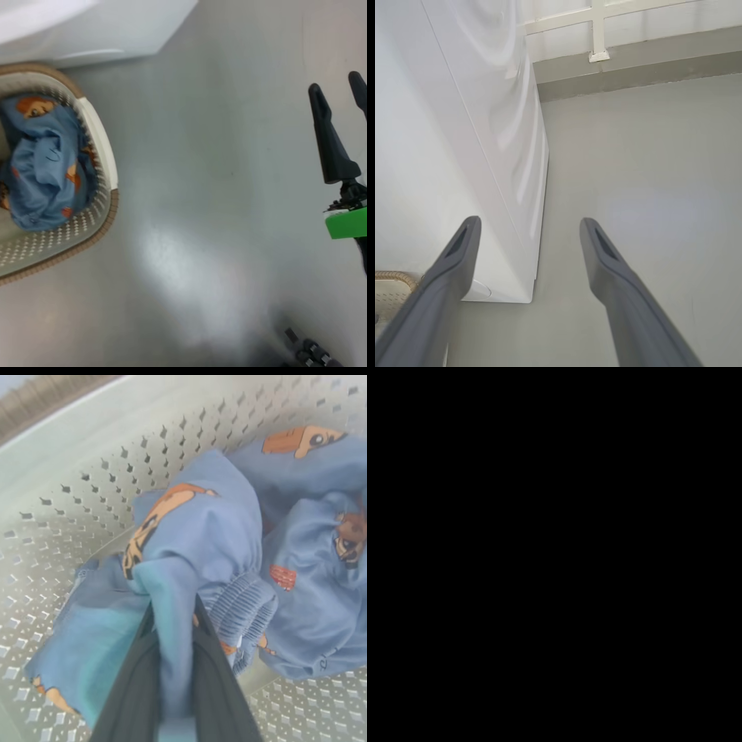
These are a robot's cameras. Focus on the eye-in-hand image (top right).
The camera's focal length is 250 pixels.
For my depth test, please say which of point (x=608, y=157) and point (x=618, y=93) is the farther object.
Point (x=618, y=93).

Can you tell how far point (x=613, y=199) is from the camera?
54.0 cm.

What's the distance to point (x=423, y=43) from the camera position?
15.0 cm.

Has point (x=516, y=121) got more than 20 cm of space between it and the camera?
Yes.

